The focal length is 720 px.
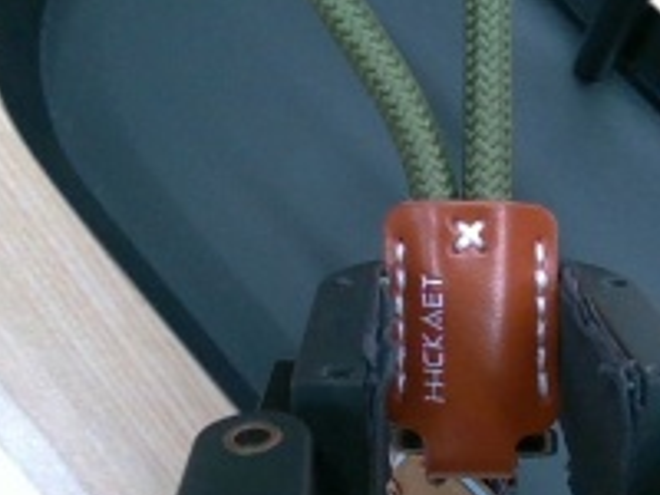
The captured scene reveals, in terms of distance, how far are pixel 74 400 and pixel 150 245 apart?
50 mm

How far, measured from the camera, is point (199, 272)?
220mm

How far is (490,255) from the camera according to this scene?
9.3 centimetres

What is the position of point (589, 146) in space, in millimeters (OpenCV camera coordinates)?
(79, -31, 212)

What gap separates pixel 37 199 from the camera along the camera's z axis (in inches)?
9.08

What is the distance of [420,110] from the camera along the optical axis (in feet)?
0.34

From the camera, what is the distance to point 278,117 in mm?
226

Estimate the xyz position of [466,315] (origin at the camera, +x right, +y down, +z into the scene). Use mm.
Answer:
(18, 9, 93)

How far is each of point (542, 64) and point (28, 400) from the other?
18.4 cm

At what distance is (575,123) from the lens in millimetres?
214

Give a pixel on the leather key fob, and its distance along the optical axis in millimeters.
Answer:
(470, 338), 93 millimeters

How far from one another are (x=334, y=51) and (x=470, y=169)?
137mm

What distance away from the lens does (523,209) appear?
9.4 centimetres

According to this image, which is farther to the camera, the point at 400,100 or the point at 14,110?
the point at 14,110

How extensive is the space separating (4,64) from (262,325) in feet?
0.37

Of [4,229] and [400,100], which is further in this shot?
[4,229]

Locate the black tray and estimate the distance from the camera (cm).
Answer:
[173,133], 23.0 cm

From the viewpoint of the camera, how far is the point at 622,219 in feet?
0.68
